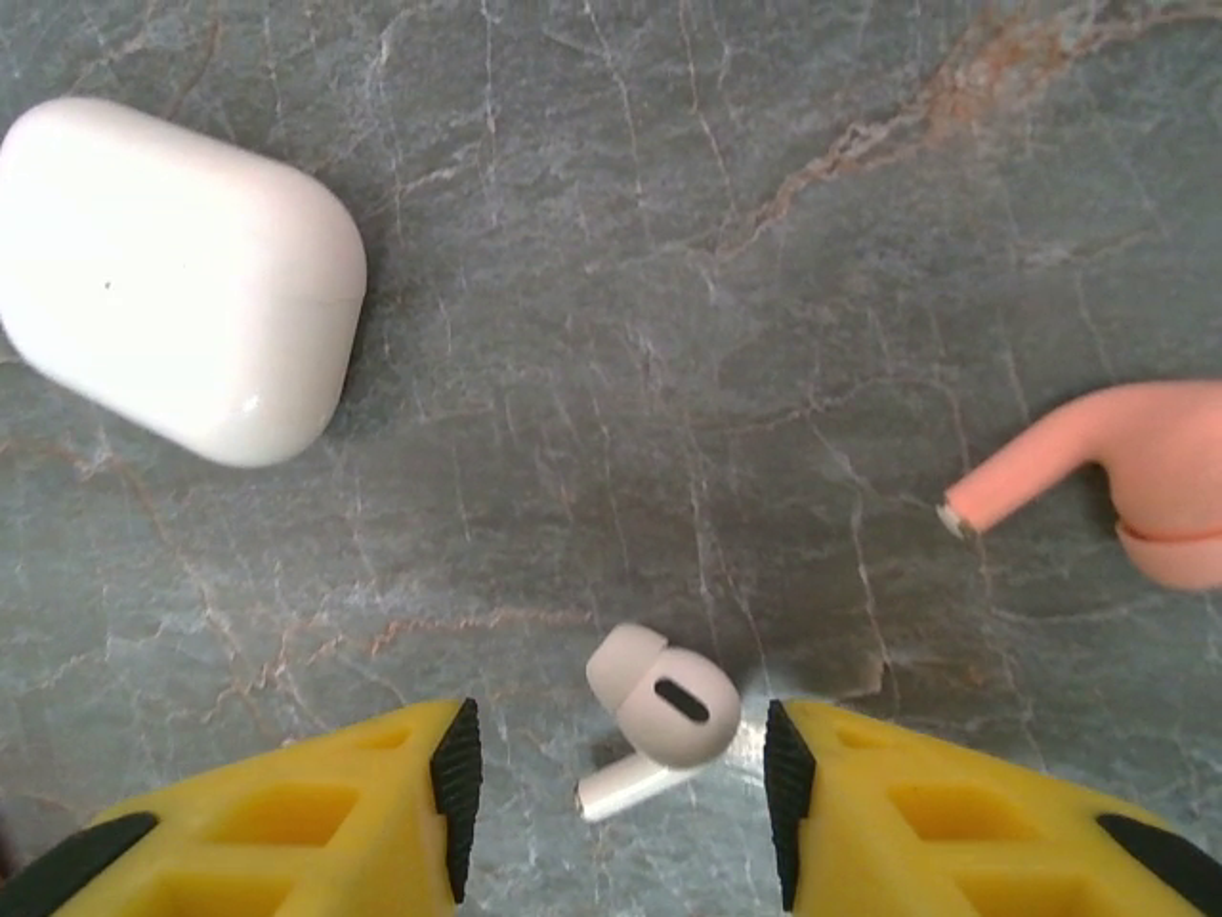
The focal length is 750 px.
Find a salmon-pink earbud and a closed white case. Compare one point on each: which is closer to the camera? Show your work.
Salmon-pink earbud: at (1169, 459), depth ~ 7.4 cm
Closed white case: at (172, 277), depth ~ 10.0 cm
Compare the depths: 7.4 < 10.0
Closer to the camera: salmon-pink earbud
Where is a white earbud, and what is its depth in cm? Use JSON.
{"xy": [659, 717], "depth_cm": 9.7}
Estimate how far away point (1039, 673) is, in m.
0.093
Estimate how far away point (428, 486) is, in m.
0.117
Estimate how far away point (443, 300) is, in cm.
11.0
